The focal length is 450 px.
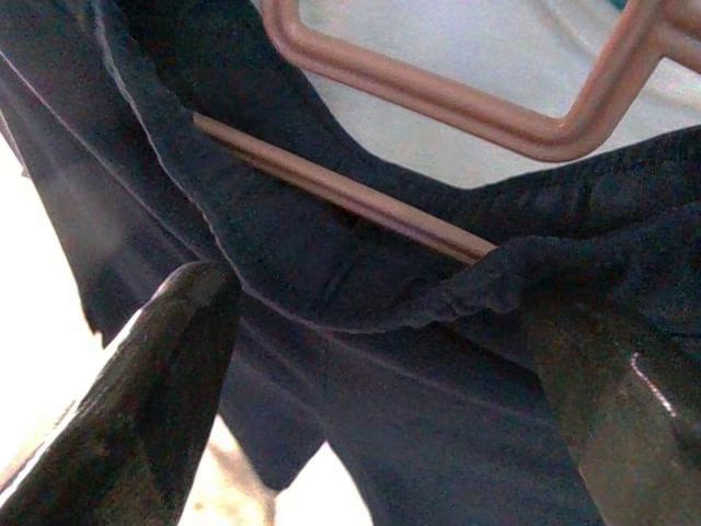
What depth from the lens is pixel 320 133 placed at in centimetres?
14.3

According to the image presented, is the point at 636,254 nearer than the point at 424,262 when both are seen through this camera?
Yes

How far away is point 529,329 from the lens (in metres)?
0.092

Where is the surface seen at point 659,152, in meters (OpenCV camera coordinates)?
(0.068, -0.024, 0.099)

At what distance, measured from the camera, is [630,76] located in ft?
0.298

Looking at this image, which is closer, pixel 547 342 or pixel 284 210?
pixel 547 342

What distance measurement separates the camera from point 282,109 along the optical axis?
14.1 cm

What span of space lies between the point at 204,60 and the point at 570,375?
0.132 metres

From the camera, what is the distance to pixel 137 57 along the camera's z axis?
0.127 m

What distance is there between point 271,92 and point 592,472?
0.422 ft

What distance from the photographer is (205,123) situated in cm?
13.0

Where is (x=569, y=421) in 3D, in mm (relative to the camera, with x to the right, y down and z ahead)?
(39, 29, 81)

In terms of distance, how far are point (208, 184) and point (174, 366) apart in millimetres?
77

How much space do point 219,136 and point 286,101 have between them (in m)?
0.025

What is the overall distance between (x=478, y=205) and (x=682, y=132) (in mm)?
49

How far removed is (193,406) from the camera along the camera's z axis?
7.2 centimetres

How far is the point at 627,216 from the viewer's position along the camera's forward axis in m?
0.104

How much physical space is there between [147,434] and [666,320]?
10.4cm

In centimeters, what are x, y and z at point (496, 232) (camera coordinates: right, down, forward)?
(3.8, -0.8, 12.1)

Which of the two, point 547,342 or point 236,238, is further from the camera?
point 236,238

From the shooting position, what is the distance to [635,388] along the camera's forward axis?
0.208 feet
